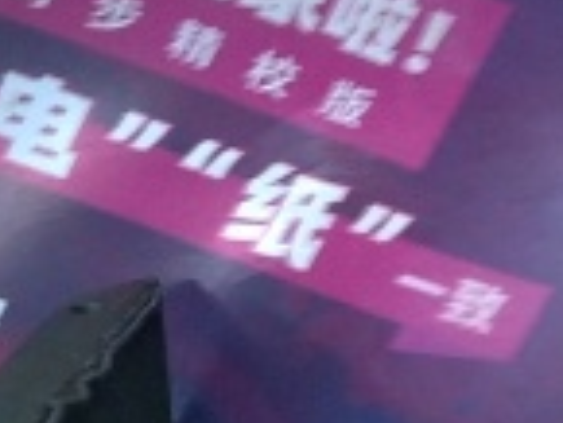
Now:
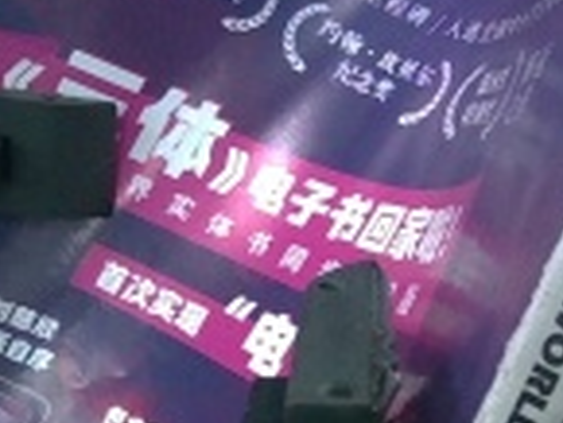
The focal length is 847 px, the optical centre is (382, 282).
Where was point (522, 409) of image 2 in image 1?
moved
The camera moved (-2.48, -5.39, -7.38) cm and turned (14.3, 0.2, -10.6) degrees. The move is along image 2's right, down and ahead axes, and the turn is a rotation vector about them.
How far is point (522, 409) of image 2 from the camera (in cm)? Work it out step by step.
Match in image 1: it moved, so can't triangulate
Estimated depth ≈ 7.1 cm
